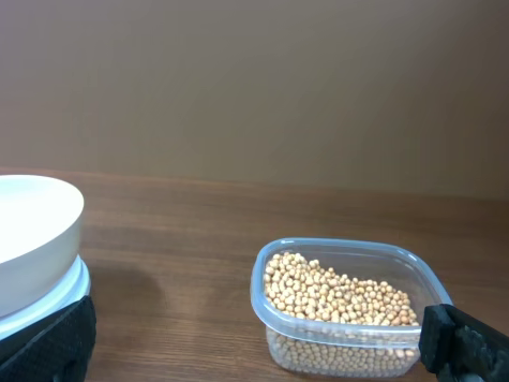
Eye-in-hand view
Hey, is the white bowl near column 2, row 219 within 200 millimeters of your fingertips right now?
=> No
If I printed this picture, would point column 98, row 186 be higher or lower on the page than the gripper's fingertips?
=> Higher
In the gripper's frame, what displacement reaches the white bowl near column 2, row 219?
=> Left by 271 millimeters, down by 101 millimeters, forward by 237 millimeters
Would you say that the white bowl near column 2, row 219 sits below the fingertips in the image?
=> No
